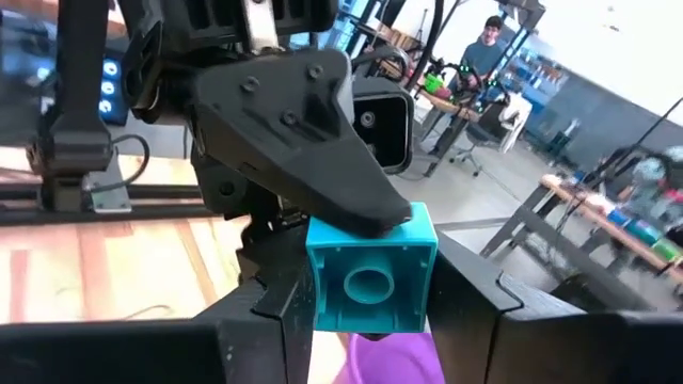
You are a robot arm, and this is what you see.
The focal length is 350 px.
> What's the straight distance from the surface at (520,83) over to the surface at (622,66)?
Best guess: 1.22 m.
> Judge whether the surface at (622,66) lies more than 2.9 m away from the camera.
yes
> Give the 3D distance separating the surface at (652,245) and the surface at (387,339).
Approximately 2.67 m.
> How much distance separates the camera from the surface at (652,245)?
Somewhere near 2.27 m.
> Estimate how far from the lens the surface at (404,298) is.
About 0.10 m.
